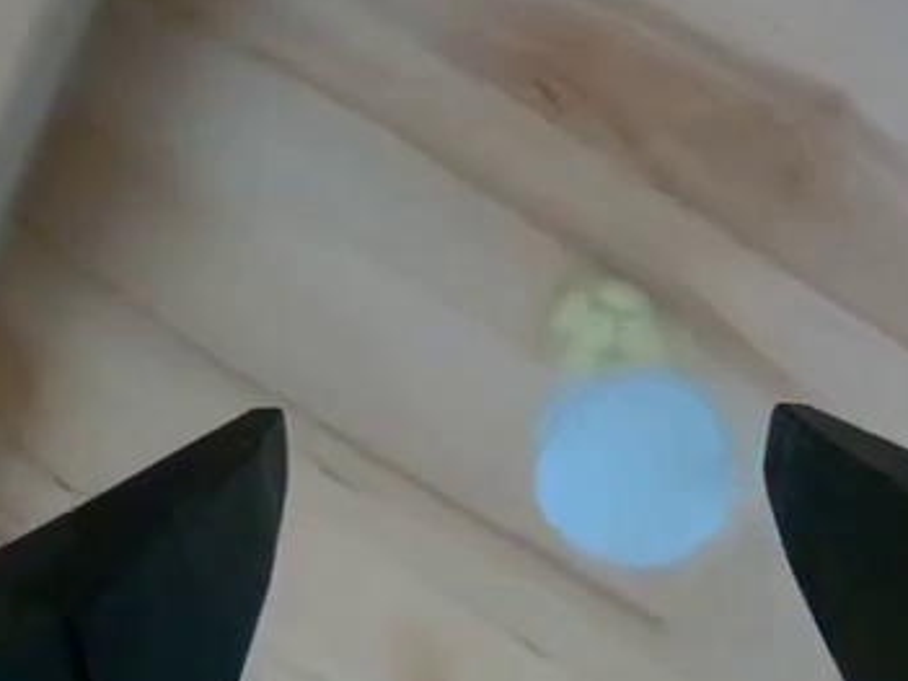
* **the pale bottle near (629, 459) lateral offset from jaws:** right 1.2 cm
